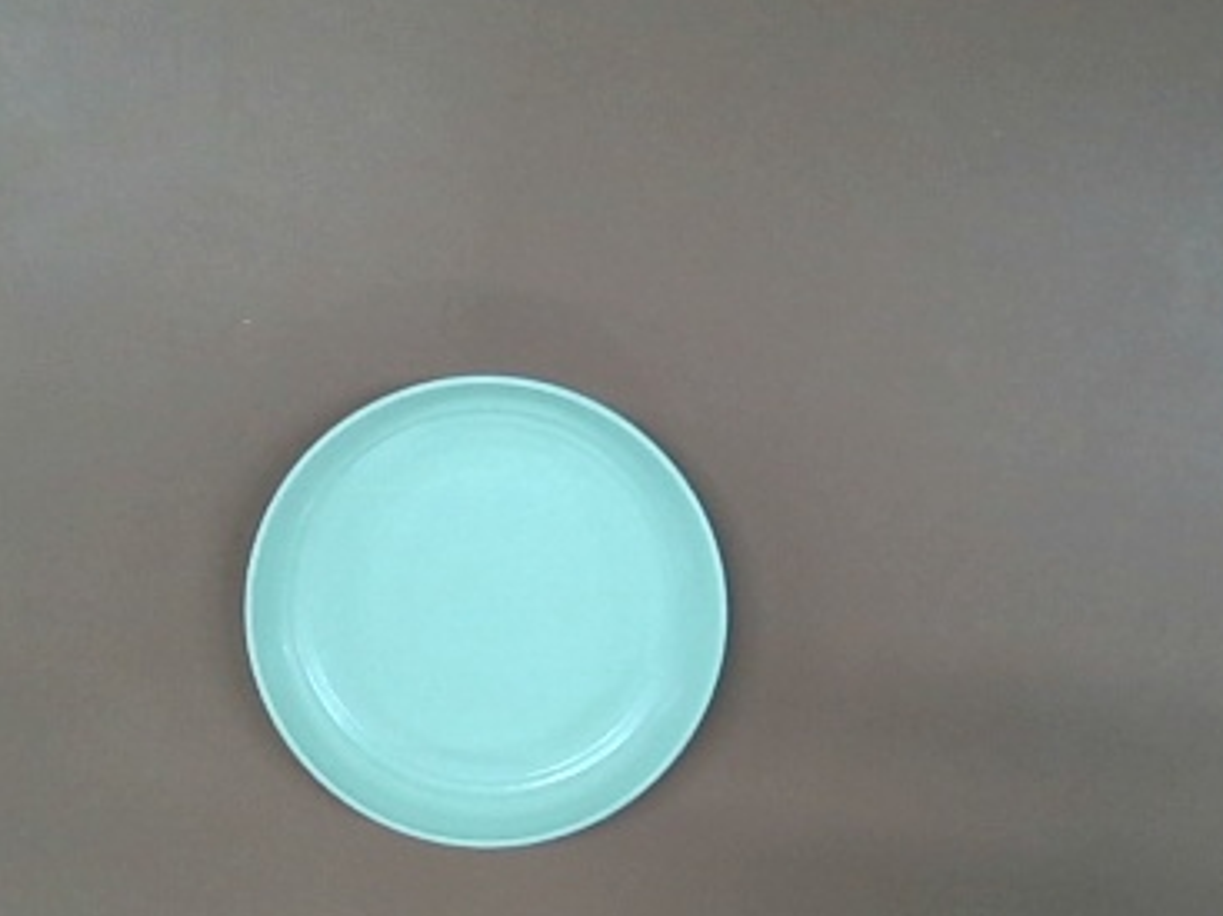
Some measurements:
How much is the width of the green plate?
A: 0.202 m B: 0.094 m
A
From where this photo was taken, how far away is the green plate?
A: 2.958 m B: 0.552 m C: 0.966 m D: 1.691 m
B
